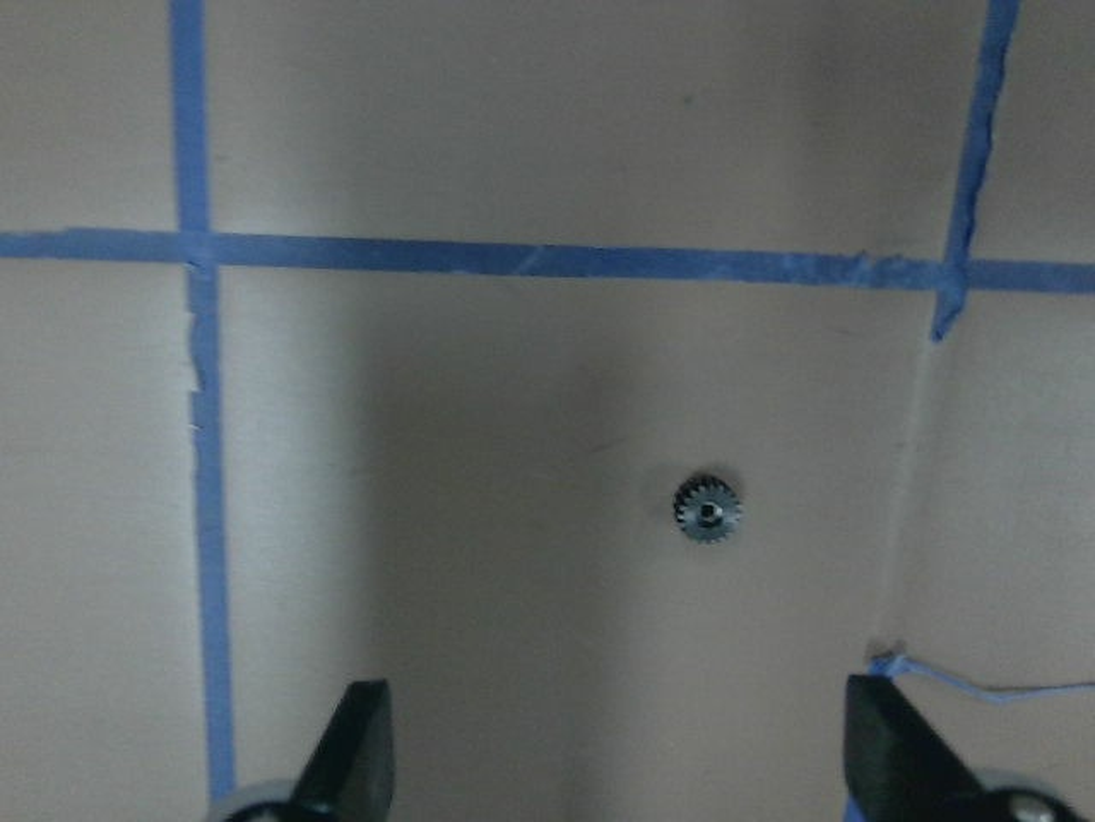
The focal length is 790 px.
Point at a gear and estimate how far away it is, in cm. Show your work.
Location: (705, 504)
Opposite edges: (682, 485), (729, 532)
Size in the image = sqrt((729 - 682)**2 + (532 - 485)**2) = 66 px
True size ~ 2.3 cm
Distance = focal length * true size / size in the image = 790 * 2.3 / 66 = 27.5 cm
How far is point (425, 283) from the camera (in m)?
0.239
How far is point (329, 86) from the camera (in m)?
0.224
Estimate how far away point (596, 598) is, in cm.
26.6
